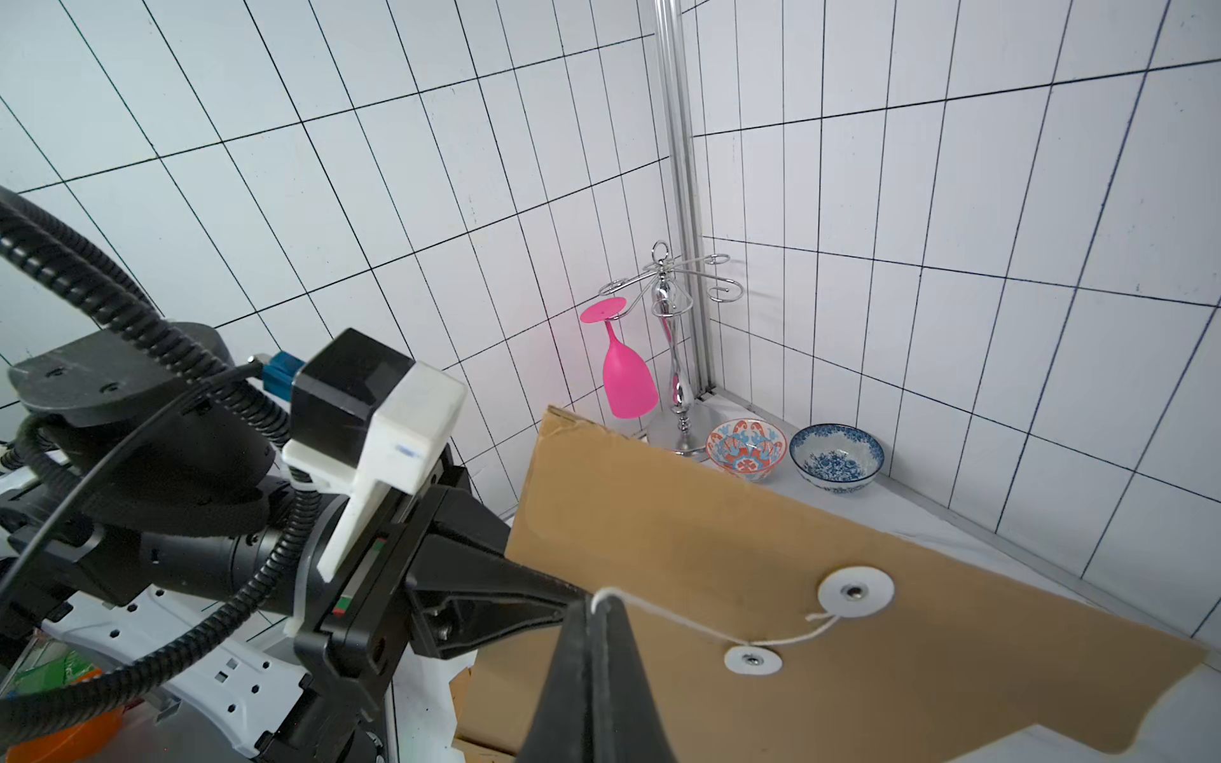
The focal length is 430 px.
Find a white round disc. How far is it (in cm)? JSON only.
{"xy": [752, 660], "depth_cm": 18.6}
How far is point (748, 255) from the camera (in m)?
0.721
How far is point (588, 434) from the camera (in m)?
0.139
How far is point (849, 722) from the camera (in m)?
0.201
